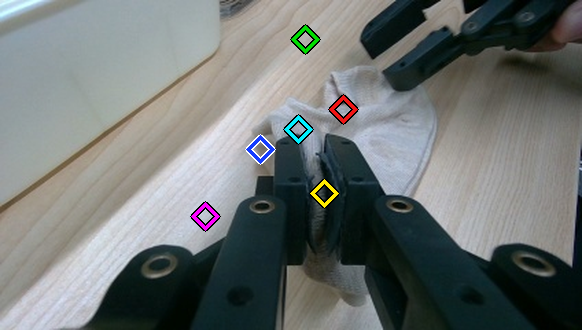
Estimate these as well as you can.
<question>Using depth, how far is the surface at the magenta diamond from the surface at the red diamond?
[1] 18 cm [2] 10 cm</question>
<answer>[2]</answer>
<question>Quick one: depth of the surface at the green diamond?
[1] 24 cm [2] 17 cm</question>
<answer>[1]</answer>
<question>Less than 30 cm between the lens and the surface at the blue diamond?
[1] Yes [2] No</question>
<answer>[1]</answer>
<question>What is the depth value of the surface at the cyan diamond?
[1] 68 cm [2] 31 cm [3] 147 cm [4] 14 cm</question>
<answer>[4]</answer>
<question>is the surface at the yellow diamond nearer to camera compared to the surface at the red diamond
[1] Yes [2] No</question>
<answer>[1]</answer>
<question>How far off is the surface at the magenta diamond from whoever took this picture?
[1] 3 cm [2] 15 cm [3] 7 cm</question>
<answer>[2]</answer>
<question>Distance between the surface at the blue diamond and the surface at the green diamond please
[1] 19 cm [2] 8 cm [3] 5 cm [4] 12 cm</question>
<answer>[4]</answer>
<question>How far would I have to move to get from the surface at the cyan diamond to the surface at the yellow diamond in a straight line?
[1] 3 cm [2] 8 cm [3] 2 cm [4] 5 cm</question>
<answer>[4]</answer>
